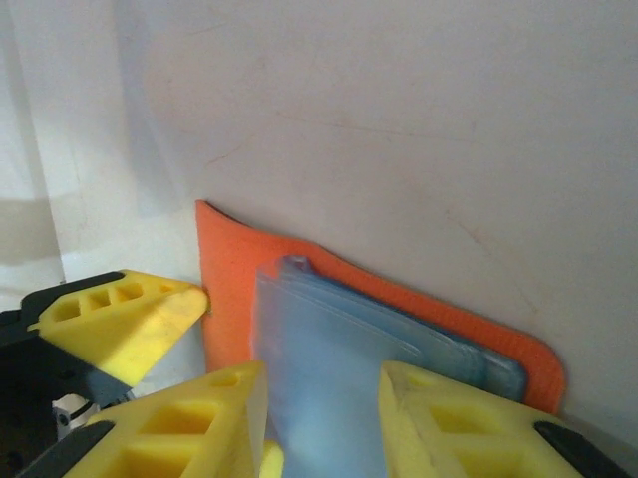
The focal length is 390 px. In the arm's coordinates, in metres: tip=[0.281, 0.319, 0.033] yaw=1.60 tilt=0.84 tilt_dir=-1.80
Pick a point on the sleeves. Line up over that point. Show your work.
Sleeves: at (339, 349)
Spot straight below the gripper: (361, 357)
Offset right in the picture ≈ -0.008 m
Offset up in the picture ≈ -0.001 m
Picture right, in the arm's axes = (cos(yaw), sin(yaw)) = (cos(1.60), sin(1.60)) = (-0.029, 1.000)
Picture up, in the arm's axes = (-sin(yaw), cos(yaw)) = (-1.000, -0.029)
Move = offset right × picture right + offset up × picture up = -0.008 × (-0.029, 1.000) + (-0.001) × (-1.000, -0.029) = (0.001, -0.008) m
Target = tip + move = (0.281, 0.319) + (0.001, -0.008) = (0.282, 0.311) m
Length of the move = √(0.001² + (-0.008)²) = 0.008 m
Already lined up (within 0.02 m)? 0.008 < 0.02, so yes
